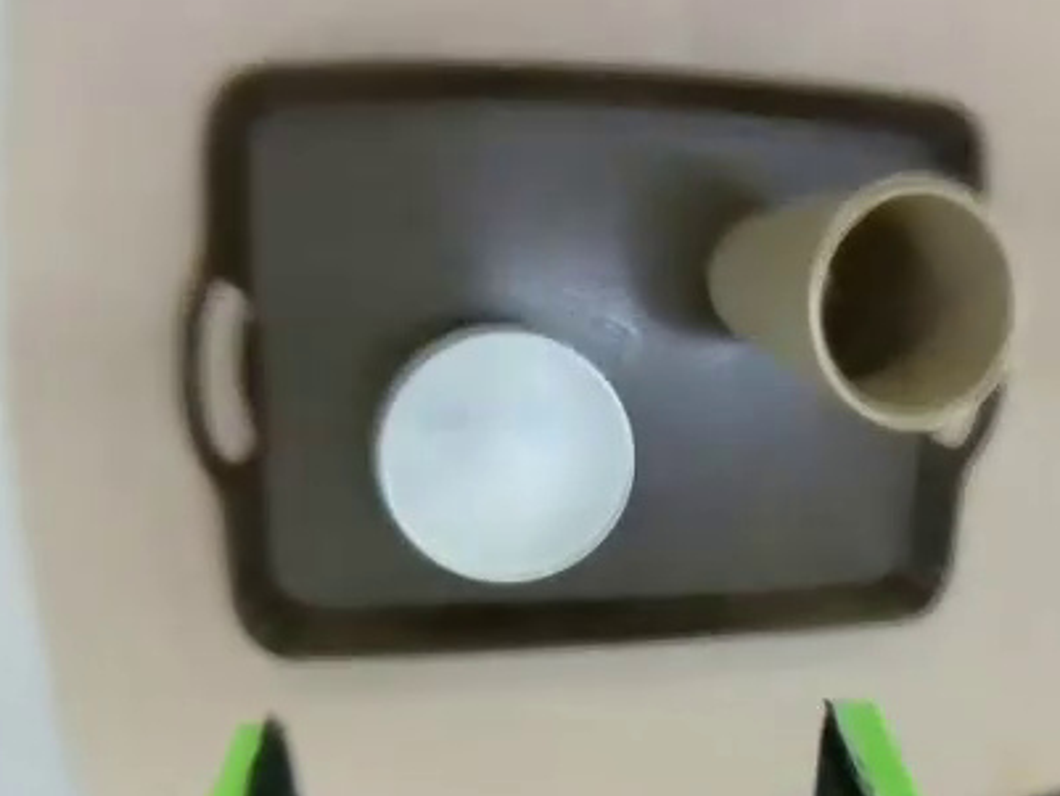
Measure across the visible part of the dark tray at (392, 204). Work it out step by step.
True size ≈ 28.7 cm
Edge pixels: (581, 71), (598, 639)
Apparent size = sqrt((598 - 581)^2 + (639 - 71)^2) = 568 px
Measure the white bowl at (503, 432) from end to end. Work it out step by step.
True size ≈ 11.8 cm
Edge pixels: (504, 326), (504, 583)
Apparent size = 583 - 326 = 257 px
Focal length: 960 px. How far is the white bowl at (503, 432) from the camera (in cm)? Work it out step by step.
Depth = focal length * true size / apparent size = 960 * 11.8 / 257 = 44.1 cm
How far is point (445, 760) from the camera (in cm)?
52.0
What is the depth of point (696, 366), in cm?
48.9
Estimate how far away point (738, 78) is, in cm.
43.9
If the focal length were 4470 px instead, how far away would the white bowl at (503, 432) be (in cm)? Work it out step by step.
Depth = focal length * true size / apparent size = 4470 * 11.8 / 257 = 205.2 cm
